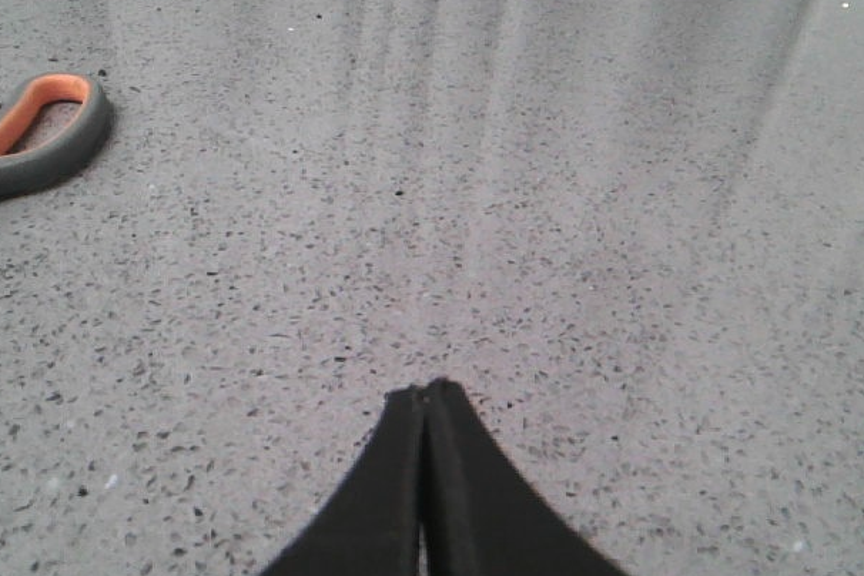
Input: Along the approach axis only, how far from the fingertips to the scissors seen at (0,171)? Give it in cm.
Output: 11.4 cm more.
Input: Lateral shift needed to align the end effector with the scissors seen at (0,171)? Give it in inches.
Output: From here, 5.1 in left.
